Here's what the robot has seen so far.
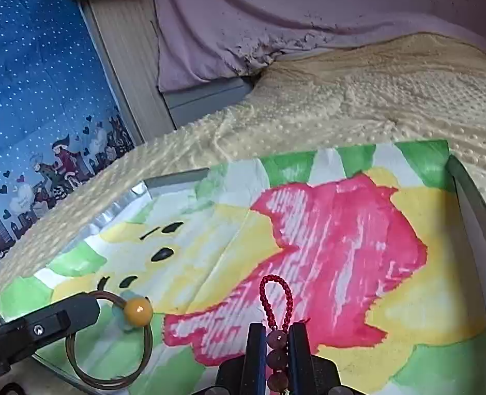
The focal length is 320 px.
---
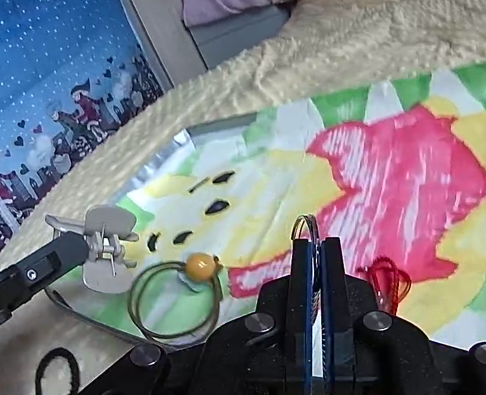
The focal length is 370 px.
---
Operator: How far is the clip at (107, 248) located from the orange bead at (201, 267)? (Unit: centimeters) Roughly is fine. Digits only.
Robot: 6
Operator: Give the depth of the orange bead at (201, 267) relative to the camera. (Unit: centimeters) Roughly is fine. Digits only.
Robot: 22
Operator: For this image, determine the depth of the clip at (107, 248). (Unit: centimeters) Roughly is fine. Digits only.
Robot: 21
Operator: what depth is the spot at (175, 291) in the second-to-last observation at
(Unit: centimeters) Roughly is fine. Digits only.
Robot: 22
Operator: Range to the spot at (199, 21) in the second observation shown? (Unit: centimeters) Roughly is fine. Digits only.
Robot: 136
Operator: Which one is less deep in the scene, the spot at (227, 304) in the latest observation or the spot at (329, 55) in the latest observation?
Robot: spot at (227, 304) in the latest observation
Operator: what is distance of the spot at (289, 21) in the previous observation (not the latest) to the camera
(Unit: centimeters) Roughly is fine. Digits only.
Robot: 119
